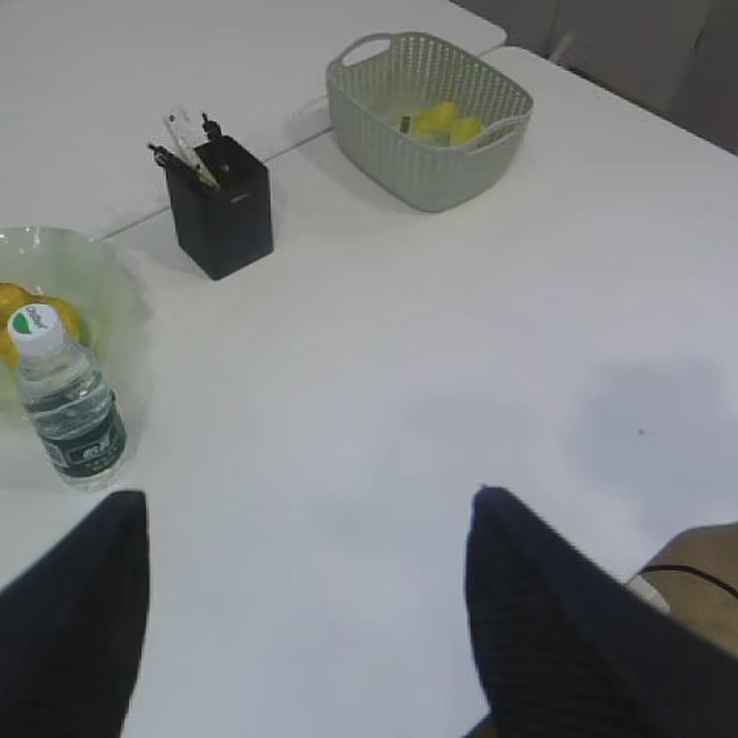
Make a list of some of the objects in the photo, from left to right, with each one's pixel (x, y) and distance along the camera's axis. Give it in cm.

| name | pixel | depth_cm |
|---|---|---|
| clear plastic water bottle | [66, 398] | 51.1 |
| yellow pear | [69, 317] | 66.0 |
| black pen | [165, 159] | 70.5 |
| black pen | [216, 148] | 72.8 |
| black pen holder | [228, 228] | 70.9 |
| gray-green plastic basket | [418, 69] | 89.9 |
| yellow fruit | [437, 120] | 88.0 |
| yellow fruit | [463, 131] | 86.6 |

